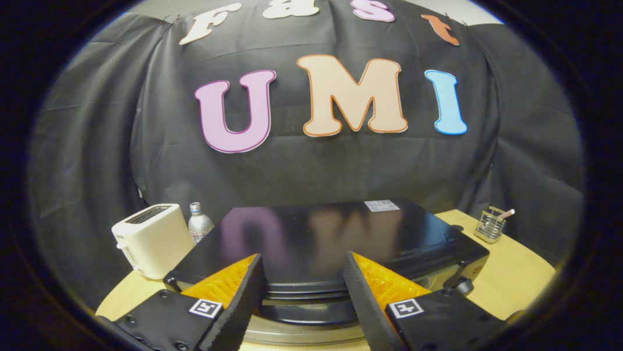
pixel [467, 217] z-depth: 51.6 cm
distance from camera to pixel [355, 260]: 12.7 cm
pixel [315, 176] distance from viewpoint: 59.3 cm
